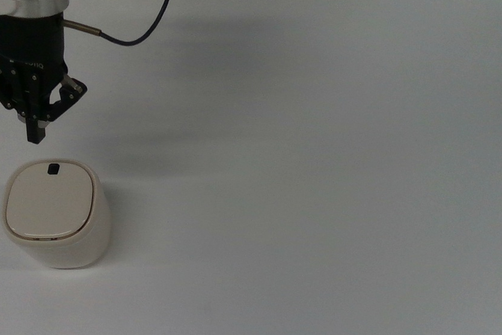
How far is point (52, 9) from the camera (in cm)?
54.7
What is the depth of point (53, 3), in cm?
54.4
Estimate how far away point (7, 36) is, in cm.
55.8
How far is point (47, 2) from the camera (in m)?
0.538
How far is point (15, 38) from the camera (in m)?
0.558
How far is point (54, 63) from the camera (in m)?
0.598
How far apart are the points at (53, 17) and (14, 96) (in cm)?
10.9
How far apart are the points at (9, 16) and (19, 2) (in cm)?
4.6
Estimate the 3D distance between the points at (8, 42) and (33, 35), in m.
0.028
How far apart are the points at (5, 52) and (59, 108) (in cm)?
8.8
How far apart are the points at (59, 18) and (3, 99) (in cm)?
13.3
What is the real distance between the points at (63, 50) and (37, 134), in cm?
12.2
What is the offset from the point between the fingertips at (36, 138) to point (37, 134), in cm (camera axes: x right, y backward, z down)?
0.8, 1.7, -0.3
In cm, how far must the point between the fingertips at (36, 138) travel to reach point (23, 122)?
2.8
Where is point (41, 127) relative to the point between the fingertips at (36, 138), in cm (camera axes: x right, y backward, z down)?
1.4, 2.1, -1.1
